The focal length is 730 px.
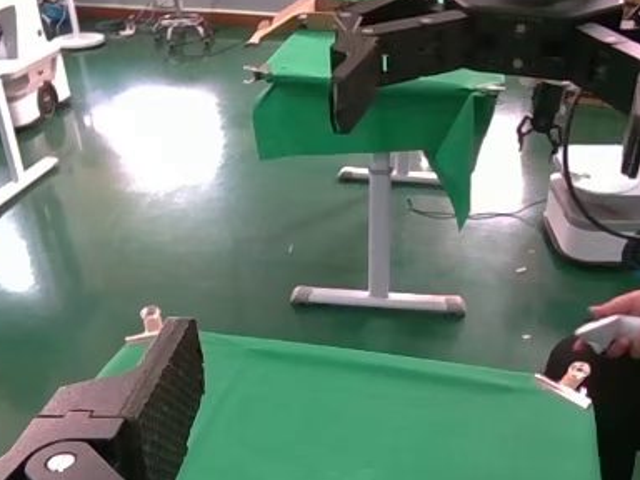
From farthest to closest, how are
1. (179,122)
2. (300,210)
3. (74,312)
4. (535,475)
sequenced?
(179,122) → (300,210) → (74,312) → (535,475)

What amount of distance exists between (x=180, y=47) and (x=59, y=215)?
102.58 inches

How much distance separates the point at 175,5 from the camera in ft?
18.39

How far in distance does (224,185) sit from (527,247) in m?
1.41

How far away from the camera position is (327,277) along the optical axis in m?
2.65

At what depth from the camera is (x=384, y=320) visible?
92.18 inches

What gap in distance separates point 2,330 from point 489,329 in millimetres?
1581

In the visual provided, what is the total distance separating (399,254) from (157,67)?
289.3 cm

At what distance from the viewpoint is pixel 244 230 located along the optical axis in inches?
117.61

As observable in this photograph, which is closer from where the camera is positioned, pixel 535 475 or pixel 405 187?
pixel 535 475

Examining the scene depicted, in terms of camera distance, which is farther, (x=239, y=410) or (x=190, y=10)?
(x=190, y=10)

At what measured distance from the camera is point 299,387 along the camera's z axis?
34.67 inches

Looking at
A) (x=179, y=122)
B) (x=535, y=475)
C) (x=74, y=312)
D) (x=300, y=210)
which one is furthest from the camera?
(x=179, y=122)

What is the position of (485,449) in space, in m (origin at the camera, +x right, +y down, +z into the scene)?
(0.185, 0.233, 0.778)

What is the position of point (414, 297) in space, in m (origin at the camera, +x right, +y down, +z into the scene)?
(0.308, 0.188, 2.325)

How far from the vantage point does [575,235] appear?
8.367ft

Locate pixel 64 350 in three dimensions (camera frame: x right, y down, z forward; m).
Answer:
(-0.796, 0.353, 2.335)

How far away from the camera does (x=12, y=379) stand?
2217mm

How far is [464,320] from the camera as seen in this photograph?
2338mm

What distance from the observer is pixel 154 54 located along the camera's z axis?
17.383 ft

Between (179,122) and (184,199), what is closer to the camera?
(184,199)

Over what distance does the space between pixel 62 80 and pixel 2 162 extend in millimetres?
886

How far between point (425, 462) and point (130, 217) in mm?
2530
